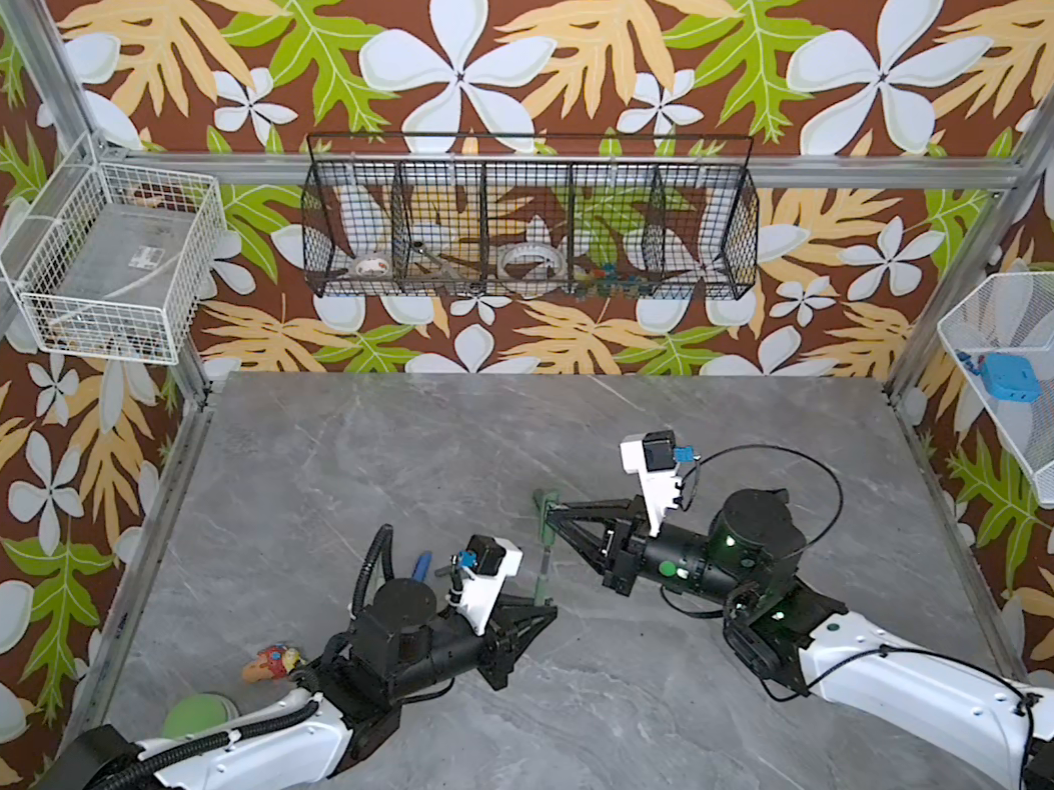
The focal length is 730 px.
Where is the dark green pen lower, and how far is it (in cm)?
(536, 600), 77.4 cm
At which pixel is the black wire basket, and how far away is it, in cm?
(435, 217), 101.4 cm
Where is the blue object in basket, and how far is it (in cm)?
(1006, 376), 87.2 cm
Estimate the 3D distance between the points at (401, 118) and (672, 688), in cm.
78.6
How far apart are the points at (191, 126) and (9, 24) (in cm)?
19.7
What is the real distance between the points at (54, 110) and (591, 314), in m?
0.755
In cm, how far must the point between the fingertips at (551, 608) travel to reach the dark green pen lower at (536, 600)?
3.2
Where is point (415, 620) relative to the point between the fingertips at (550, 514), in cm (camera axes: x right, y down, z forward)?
-12.1, 8.5, -9.3
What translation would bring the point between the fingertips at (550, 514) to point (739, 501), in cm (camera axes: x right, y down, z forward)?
15.4, -1.9, -10.9
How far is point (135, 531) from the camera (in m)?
1.096
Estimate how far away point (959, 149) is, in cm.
94.5
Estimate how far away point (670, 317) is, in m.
1.166
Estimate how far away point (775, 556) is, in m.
0.584
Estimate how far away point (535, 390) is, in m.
1.226
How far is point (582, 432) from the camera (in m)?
1.173
